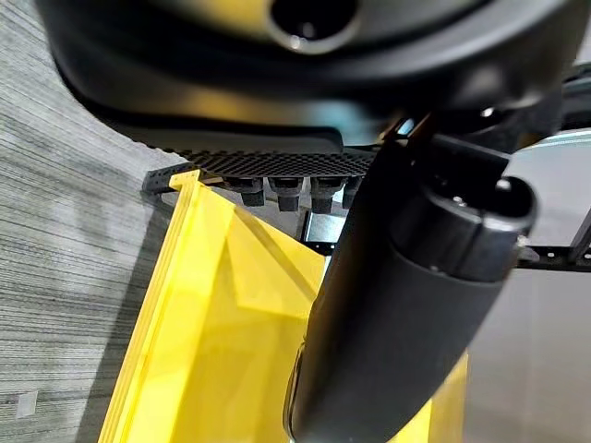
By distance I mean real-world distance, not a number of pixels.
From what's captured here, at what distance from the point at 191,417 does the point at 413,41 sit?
625mm

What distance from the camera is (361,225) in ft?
0.221

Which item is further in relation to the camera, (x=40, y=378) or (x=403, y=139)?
(x=40, y=378)

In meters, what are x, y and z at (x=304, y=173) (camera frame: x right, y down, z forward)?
(-0.002, -0.023, 0.113)

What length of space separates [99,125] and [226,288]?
0.392 m

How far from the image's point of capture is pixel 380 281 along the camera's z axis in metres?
0.065

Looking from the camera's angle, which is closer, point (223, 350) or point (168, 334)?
point (168, 334)

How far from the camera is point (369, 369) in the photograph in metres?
0.078

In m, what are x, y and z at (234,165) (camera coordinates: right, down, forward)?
(-0.026, -0.023, 0.096)

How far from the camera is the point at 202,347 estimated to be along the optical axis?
1.688ft

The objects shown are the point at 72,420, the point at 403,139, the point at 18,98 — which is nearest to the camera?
the point at 403,139

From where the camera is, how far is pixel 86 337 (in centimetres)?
52.1

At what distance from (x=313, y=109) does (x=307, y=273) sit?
0.736m

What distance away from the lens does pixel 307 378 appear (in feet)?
0.310

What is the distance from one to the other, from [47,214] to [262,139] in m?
0.599

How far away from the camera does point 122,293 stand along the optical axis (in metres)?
0.568

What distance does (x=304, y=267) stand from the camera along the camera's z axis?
76.1 centimetres

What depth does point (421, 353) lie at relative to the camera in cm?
7.1

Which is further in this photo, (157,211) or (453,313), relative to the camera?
(157,211)

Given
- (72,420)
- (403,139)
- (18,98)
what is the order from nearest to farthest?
(403,139) → (18,98) → (72,420)

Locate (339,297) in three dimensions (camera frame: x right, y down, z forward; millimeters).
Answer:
(8, 18, 76)

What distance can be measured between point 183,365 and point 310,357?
1.607ft

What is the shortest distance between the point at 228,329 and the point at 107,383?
0.845ft
